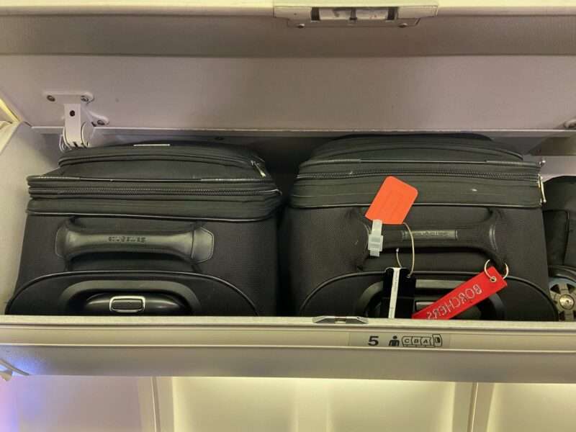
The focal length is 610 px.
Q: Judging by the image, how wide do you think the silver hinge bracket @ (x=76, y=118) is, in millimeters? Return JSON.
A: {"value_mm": 87}
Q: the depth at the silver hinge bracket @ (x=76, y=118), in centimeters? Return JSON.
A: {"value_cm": 93.6}
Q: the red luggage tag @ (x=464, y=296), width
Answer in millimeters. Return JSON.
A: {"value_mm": 33}
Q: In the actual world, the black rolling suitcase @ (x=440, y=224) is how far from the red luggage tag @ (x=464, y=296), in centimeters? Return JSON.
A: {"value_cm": 10.2}
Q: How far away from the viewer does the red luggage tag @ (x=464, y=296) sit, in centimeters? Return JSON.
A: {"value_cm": 81.9}
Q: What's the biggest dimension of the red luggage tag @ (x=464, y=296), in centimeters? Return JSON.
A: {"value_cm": 13.0}
